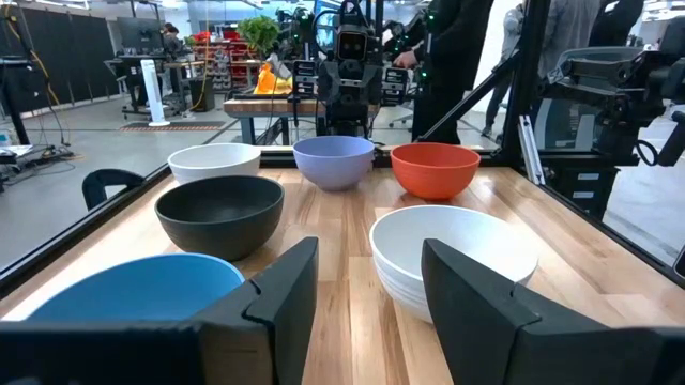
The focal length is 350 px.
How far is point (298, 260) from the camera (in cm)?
8.7
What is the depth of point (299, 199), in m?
0.591
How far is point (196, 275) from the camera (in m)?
0.302
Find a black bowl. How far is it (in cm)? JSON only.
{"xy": [219, 212], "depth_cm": 46.8}
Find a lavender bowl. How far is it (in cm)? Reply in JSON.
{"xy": [334, 158], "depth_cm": 55.9}
